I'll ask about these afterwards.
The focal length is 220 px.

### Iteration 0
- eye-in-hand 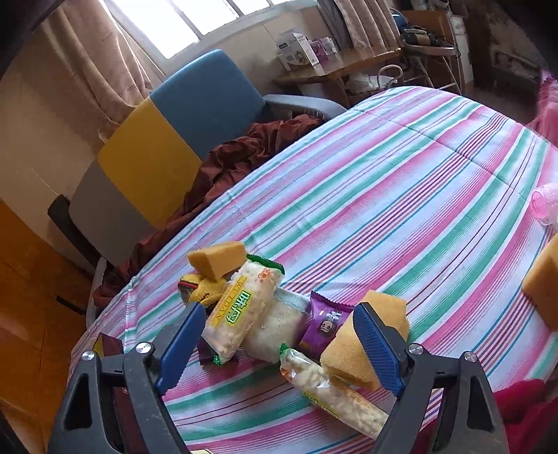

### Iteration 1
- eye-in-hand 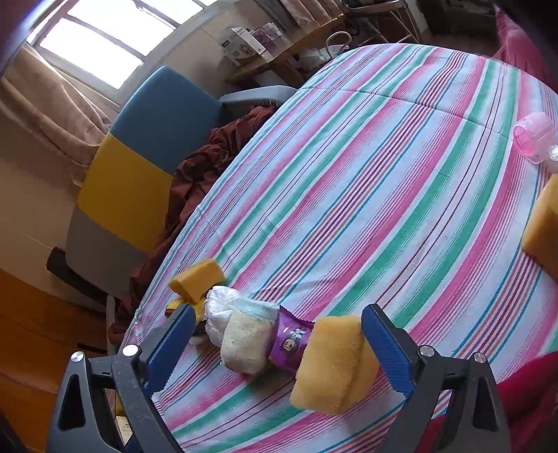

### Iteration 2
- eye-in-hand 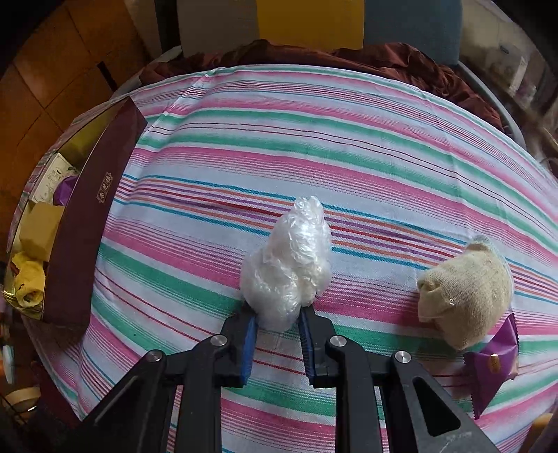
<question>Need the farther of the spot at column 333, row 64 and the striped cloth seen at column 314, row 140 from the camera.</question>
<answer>The spot at column 333, row 64.</answer>
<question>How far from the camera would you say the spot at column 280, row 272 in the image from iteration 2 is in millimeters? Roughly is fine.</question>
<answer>100 mm.</answer>
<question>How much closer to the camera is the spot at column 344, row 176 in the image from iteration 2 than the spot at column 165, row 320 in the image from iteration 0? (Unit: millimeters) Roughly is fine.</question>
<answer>149 mm.</answer>
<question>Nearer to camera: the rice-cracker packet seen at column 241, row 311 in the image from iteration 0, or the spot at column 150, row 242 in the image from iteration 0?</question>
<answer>The rice-cracker packet seen at column 241, row 311 in the image from iteration 0.</answer>
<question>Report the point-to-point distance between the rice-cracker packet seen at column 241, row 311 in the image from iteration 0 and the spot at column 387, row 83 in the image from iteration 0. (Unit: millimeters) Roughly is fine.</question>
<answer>1038 mm.</answer>
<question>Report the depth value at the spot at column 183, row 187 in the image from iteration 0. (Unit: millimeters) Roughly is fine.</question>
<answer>844 mm.</answer>
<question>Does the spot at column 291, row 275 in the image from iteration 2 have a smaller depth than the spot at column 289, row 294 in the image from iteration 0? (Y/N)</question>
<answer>Y.</answer>
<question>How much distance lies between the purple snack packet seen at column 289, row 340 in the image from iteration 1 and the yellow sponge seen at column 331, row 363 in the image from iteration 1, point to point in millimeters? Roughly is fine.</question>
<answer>50 mm.</answer>
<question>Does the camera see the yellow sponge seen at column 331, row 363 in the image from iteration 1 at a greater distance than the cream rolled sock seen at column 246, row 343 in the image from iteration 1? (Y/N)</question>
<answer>N.</answer>
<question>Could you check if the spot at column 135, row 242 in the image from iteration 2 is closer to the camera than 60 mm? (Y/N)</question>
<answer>N.</answer>
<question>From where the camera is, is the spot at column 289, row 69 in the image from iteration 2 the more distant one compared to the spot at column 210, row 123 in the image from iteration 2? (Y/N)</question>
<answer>Y.</answer>
